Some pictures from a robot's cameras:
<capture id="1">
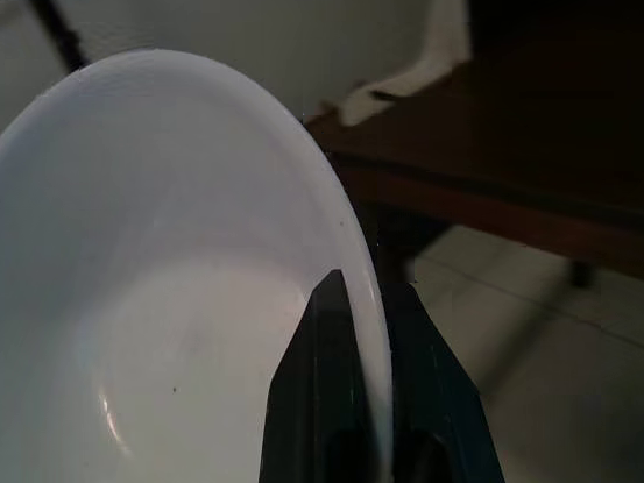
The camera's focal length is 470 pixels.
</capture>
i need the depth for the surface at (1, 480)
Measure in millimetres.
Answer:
127 mm
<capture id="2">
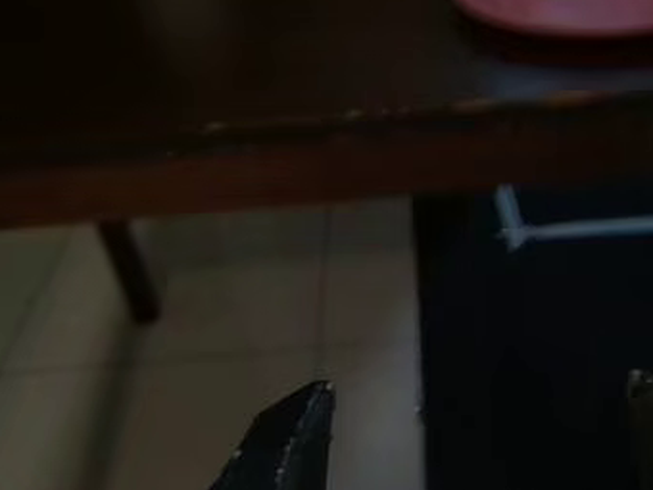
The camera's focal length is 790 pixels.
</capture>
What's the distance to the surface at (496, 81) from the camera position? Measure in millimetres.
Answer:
464 mm
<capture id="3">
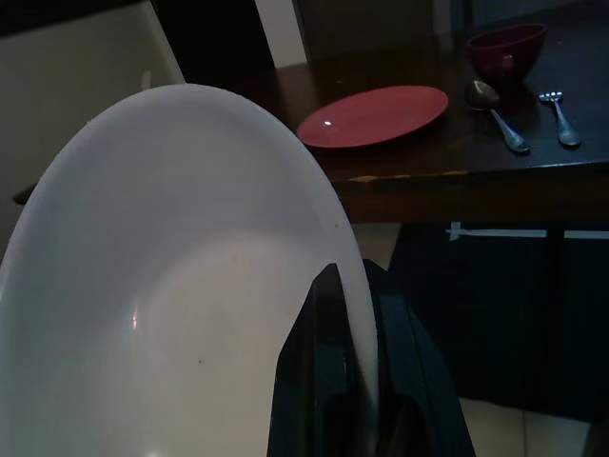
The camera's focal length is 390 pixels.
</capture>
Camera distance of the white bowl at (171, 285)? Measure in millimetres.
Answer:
145 mm
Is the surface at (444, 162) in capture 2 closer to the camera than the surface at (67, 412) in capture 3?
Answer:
No
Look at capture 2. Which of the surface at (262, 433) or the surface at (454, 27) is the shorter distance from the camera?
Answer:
The surface at (262, 433)
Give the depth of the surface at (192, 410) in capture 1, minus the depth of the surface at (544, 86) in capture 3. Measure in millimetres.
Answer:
-322 mm
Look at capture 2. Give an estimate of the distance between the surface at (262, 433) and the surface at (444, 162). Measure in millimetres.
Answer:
397 mm
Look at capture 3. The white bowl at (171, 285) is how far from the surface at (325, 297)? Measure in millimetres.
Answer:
86 mm
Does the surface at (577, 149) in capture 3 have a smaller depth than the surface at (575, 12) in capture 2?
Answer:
Yes
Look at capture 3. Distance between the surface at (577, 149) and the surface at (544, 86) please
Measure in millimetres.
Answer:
166 mm
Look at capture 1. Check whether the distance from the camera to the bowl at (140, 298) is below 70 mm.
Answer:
No
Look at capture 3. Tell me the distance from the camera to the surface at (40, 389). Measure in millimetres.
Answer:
133 mm
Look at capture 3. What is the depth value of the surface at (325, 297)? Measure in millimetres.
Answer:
78 mm
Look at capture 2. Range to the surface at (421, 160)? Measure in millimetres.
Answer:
474 mm
